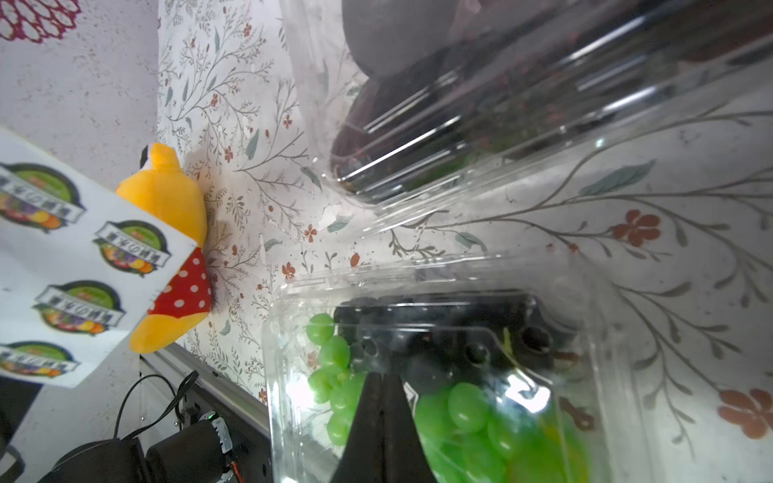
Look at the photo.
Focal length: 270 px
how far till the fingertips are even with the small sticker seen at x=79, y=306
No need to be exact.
1 centimeter.
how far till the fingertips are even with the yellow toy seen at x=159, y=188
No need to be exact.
21 centimeters.
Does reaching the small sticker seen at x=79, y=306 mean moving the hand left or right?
Left, judging by the image.
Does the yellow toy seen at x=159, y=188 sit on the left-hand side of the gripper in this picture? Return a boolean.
true
